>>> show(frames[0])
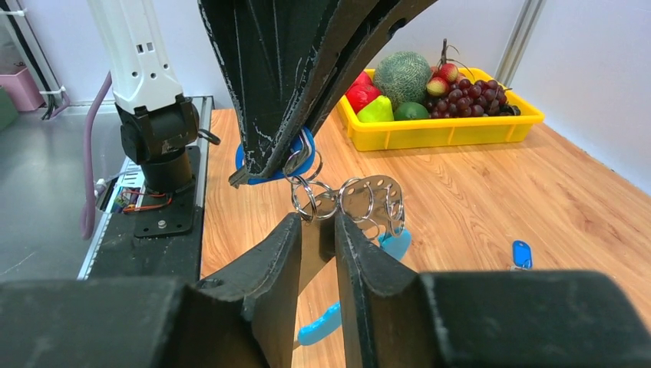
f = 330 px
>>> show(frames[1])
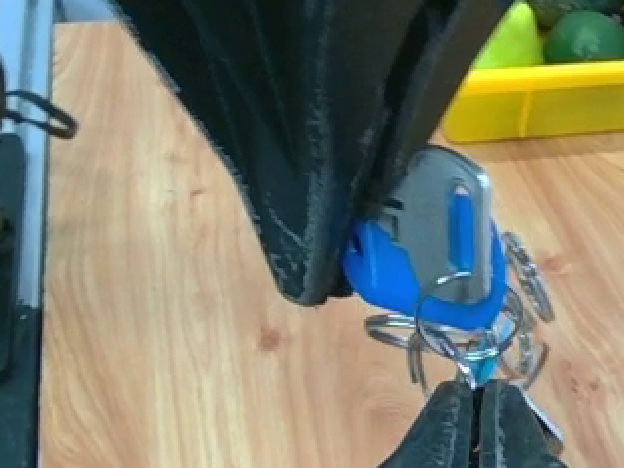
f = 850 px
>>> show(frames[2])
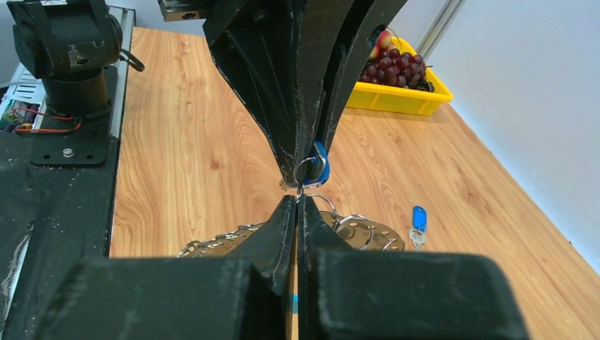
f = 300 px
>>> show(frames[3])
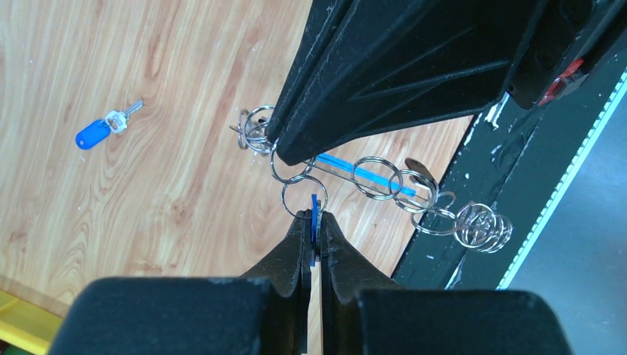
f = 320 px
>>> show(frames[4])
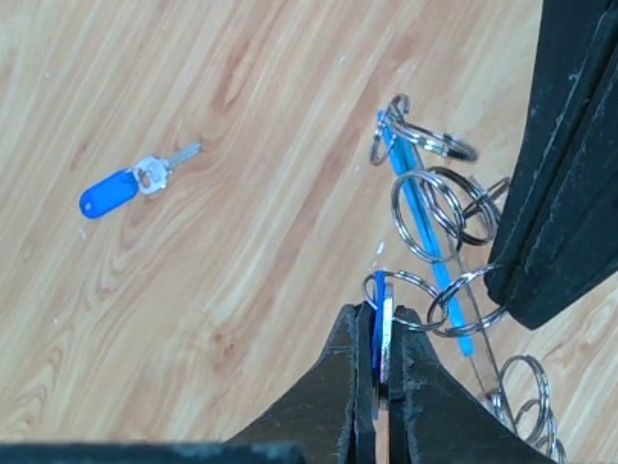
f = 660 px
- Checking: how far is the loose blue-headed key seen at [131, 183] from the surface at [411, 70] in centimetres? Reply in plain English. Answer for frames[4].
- Just about 20.9 centimetres.
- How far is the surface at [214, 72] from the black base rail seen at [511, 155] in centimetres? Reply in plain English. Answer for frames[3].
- The distance is about 35.1 centimetres.
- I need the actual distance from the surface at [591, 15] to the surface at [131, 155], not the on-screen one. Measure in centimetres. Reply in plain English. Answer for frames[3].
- My estimate is 43.2 centimetres.
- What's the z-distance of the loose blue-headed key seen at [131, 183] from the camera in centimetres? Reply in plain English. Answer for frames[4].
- Estimated at 48.0 centimetres.
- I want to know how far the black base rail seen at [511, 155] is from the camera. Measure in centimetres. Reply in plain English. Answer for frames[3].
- Around 36.0 centimetres.
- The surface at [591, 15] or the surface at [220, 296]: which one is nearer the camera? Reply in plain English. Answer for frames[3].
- The surface at [220, 296] is closest.
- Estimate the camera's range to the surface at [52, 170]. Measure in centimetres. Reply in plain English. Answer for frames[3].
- It's about 39.8 centimetres away.
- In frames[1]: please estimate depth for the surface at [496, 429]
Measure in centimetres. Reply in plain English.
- 11.5 centimetres, roughly.
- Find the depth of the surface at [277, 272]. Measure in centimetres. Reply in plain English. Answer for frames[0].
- 8.3 centimetres from the camera.
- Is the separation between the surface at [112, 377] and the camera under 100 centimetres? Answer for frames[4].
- Yes
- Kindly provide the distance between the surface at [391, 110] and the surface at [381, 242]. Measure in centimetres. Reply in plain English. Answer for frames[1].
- Just about 2.5 centimetres.
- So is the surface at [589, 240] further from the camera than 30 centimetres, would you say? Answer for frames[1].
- Yes
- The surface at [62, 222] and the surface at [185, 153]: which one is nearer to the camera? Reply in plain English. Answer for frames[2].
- The surface at [62, 222] is nearer the lens.
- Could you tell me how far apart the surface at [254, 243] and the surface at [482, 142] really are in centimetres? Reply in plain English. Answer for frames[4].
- Just about 16.4 centimetres.
